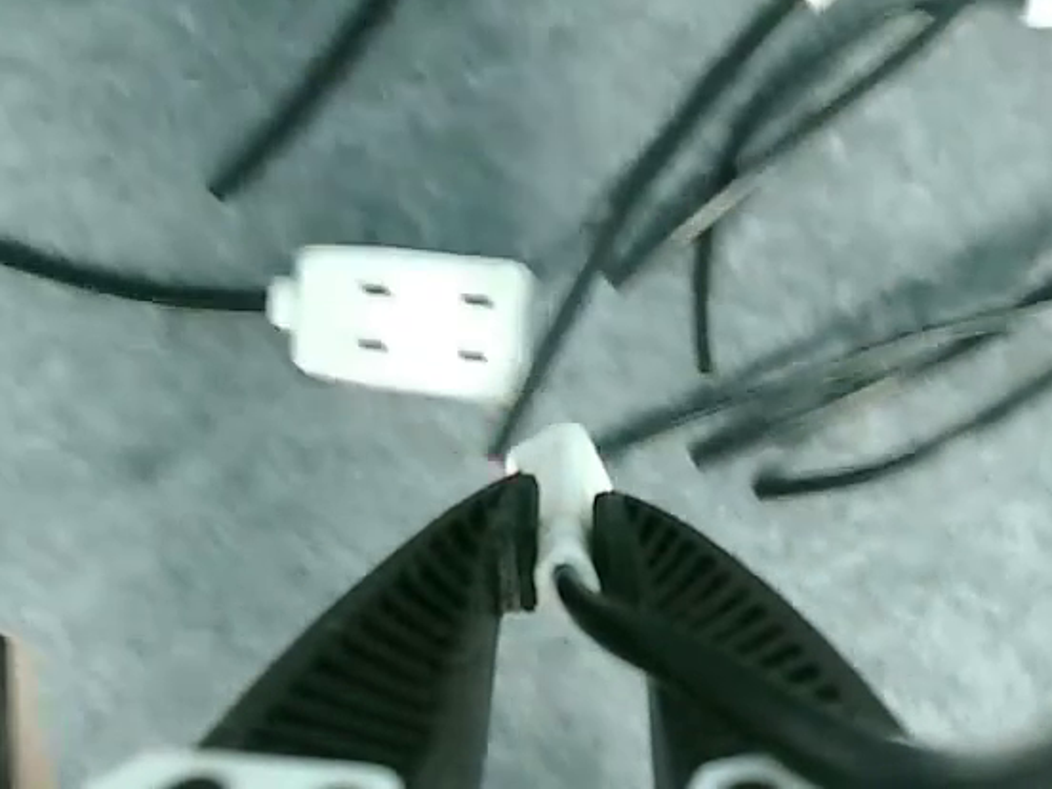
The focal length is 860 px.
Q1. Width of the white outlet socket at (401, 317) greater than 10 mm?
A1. Yes

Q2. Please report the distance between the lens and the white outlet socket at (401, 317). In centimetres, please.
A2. 19 cm

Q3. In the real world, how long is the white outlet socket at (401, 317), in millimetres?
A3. 62 mm

